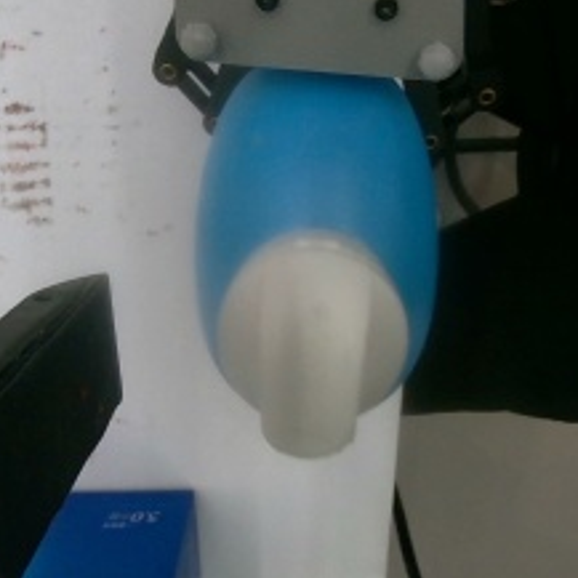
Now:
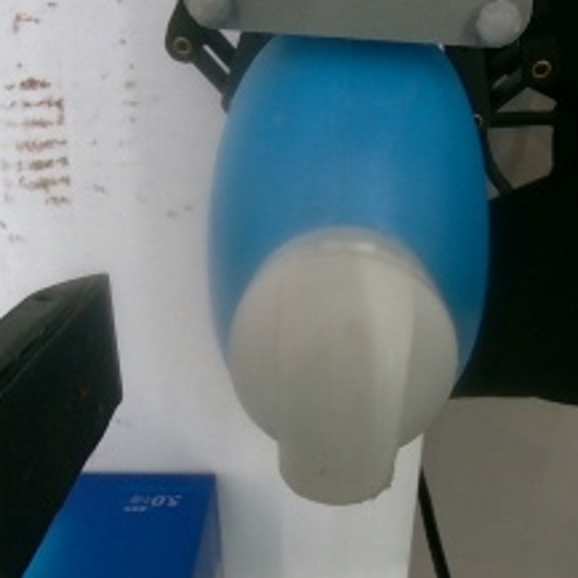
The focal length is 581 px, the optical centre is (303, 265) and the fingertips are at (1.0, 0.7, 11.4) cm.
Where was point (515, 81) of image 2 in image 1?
[465, 106]
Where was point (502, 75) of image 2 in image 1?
[452, 101]
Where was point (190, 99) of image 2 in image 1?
[171, 124]
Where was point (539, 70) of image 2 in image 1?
[485, 97]
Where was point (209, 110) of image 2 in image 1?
[189, 133]
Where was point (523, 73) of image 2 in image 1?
[471, 99]
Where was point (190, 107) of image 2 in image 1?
[171, 131]
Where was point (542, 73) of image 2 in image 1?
[488, 100]
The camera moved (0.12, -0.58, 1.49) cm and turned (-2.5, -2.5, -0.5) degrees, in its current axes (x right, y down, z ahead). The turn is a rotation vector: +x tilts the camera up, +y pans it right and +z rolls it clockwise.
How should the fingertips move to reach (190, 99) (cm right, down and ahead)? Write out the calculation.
Same point in image 1: (171, 124)
Lens distortion: small
With the camera's turn undone = (171, 124) rotated by (2.5, 2.5, 0.5) degrees = (197, 97)
Disparity in x = 197 - 190 = 7 px, too small to triangulate
Depth ≈ 34.8 cm
Right of the camera = (x - centre x) × depth / focal length = (190 - 303) × 34.8 / 581 = -6.8 cm
Down from the camera = (y - centre y) × depth / focal length = (99 - 265) × 34.8 / 581 = -9.9 cm
Offset = (right, down, depth) - fingertips = (-6.8, -9.9, 34.8) - (1.0, 0.7, 11.4) = (-7.8, -10.6, 23.4) cm
Between the fingers? no
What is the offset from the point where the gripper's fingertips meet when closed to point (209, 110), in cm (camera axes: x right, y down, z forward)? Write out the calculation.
Same point in image 1: (189, 133)
Lens distortion: small
With the camera's turn undone = (189, 133) rotated by (2.5, 2.5, 0.5) degrees = (215, 106)
Disparity in x = 215 - 209 = 6 px, too small to triangulate
Depth ≈ 35.1 cm
Right of the camera = (x - centre x) × depth / focal length = (209 - 303) × 35.1 / 581 = -5.7 cm
Down from the camera = (y - centre y) × depth / focal length = (110 - 265) × 35.1 / 581 = -9.4 cm
Offset = (right, down, depth) - fingertips = (-5.7, -9.4, 35.1) - (1.0, 0.7, 11.4) = (-6.7, -10.1, 23.7) cm
Between the fingers? no
